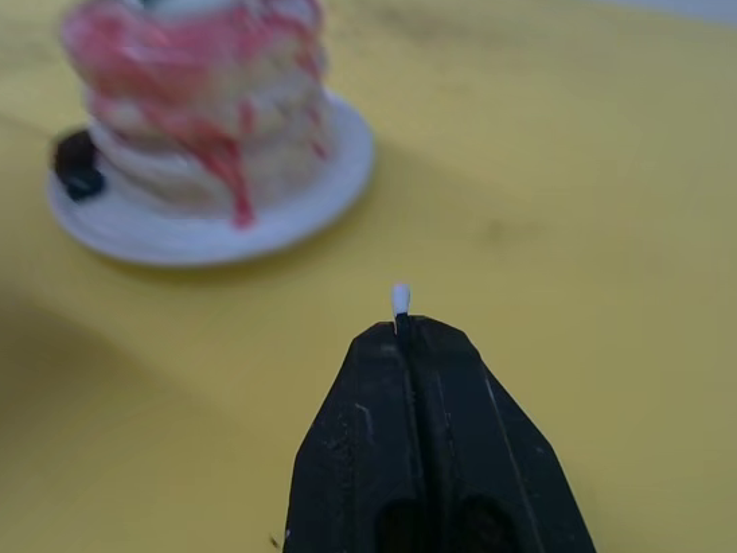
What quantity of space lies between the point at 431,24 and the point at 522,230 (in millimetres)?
203

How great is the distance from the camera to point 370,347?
0.263 feet

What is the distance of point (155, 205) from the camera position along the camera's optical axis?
17.5 cm

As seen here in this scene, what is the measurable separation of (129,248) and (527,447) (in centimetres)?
14.7

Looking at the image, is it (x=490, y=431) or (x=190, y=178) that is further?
(x=190, y=178)

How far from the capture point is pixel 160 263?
0.546ft

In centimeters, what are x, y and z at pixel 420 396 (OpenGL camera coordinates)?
(0.7, -1.7, -7.1)

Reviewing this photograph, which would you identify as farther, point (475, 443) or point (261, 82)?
point (261, 82)

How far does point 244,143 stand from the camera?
0.535ft

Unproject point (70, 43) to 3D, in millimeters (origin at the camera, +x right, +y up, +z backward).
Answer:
(-91, 71, -156)

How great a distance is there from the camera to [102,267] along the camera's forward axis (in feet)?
0.58

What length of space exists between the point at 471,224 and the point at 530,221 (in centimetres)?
2.3

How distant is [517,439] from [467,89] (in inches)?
9.59

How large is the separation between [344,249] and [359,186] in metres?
0.02

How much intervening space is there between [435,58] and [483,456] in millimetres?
282

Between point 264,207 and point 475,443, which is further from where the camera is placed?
point 264,207

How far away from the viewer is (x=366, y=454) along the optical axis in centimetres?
6.2

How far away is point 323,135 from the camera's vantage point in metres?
0.19

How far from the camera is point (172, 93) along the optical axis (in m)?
0.15

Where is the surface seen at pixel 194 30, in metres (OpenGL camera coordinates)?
(-0.049, 0.070, -0.146)

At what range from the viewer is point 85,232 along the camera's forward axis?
174 mm
